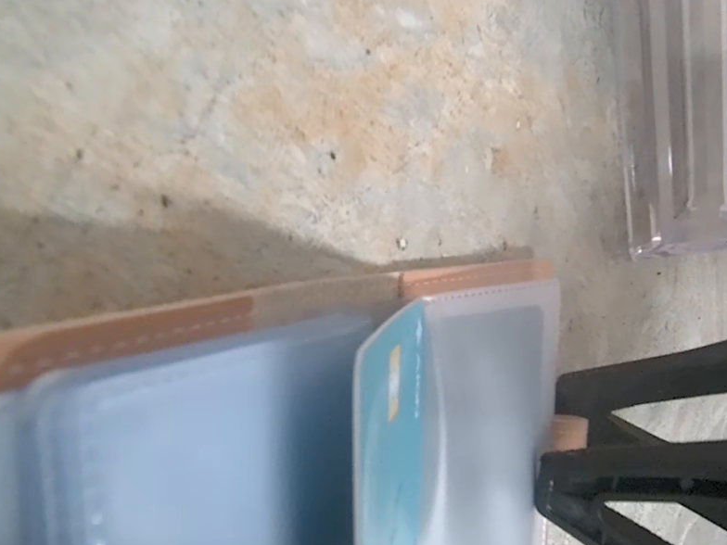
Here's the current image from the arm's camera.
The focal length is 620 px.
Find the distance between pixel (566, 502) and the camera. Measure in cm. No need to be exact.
Around 15 centimeters
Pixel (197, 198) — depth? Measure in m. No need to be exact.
Around 0.09 meters
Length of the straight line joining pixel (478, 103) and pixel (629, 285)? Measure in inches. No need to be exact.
Around 4 inches
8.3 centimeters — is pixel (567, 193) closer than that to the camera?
No
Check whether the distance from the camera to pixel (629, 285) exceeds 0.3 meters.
No
